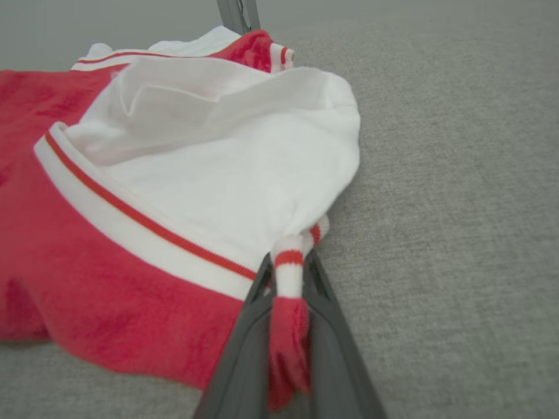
- Compare the garment at column 176, row 187 with the point at column 356, row 40: which one is closer to the camera?
- The garment at column 176, row 187
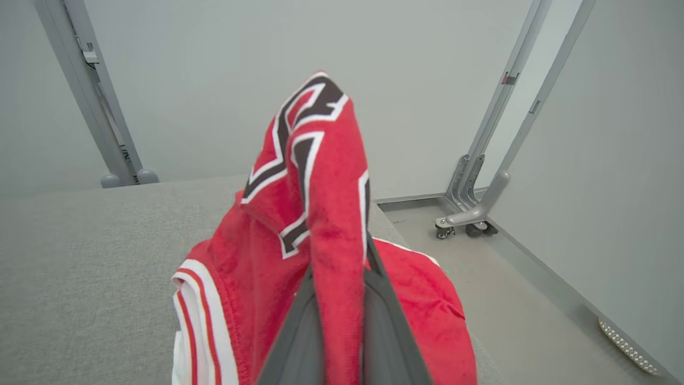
- Compare the point at column 376, row 87 with the floor at column 513, row 289: which one is closer to the camera?
- The point at column 376, row 87
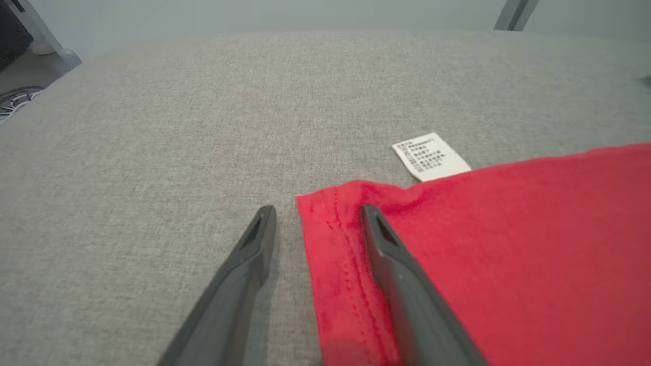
- Compare the label at column 432, row 156 with the garment at column 534, row 244: which one is closer to the camera?
- The garment
